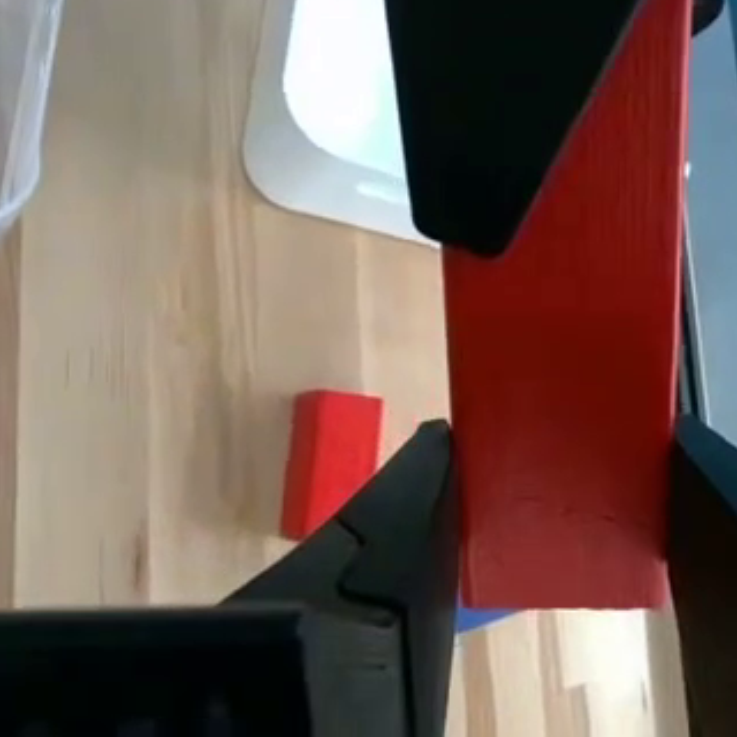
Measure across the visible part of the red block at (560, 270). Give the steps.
Actual size ≈ 2.7 cm
Opposite edges: (445, 266), (679, 275)
Size in pixels = sqrt((679 - 445)^2 + (275 - 266)^2) = 234 px
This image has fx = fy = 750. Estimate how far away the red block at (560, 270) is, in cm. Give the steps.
Depth = focal length * actual size / size in pixels = 750 * 2.7 / 234 = 8.7 cm
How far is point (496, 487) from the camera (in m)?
0.10
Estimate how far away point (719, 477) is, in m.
0.08
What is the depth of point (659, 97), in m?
0.08
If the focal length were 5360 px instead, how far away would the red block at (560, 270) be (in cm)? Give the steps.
Depth = focal length * actual size / size in pixels = 5360 * 2.7 / 234 = 61.8 cm
